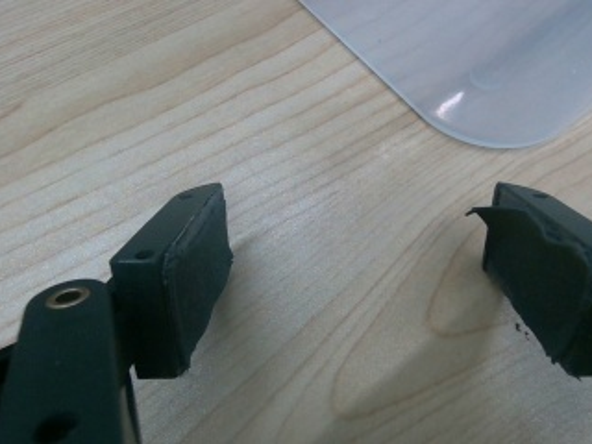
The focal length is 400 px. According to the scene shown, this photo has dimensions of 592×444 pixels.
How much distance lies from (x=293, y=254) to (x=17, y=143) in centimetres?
9.1

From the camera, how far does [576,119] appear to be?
0.121 metres

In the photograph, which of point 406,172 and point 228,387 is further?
point 406,172

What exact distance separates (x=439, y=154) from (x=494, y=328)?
0.052 m

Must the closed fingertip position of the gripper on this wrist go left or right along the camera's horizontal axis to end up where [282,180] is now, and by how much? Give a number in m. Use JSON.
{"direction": "left", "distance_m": 0.023}

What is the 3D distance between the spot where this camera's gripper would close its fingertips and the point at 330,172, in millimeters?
24

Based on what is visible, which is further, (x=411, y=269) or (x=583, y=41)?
(x=583, y=41)

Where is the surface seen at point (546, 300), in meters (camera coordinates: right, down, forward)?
(0.046, 0.015, 0.070)

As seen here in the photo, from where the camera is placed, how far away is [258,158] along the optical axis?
0.121 meters

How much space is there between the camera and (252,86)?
0.133 m

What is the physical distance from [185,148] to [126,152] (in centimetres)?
1.8

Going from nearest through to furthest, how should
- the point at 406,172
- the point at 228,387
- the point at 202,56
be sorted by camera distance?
the point at 228,387 → the point at 406,172 → the point at 202,56

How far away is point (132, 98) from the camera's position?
0.133 m

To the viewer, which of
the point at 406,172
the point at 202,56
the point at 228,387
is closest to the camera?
the point at 228,387

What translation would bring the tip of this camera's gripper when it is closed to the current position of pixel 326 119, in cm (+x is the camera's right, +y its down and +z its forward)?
(-1.0, -3.9, 1.5)

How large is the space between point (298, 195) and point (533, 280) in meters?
0.064

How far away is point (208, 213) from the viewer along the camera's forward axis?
0.084 meters

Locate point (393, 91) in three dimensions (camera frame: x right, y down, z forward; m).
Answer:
(0.032, -0.043, 0.129)

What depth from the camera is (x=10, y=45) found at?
5.71 inches

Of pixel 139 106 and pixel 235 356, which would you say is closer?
pixel 235 356

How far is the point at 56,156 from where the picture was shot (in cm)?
12.5

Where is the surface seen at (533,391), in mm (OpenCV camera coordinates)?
(56, 40, 90)

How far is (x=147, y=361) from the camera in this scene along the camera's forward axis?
0.073m

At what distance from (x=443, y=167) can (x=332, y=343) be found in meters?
0.061

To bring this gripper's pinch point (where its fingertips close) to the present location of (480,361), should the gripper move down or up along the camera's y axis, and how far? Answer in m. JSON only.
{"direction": "down", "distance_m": 0.028}

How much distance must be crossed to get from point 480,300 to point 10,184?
0.443ft

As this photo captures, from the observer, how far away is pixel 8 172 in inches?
4.84
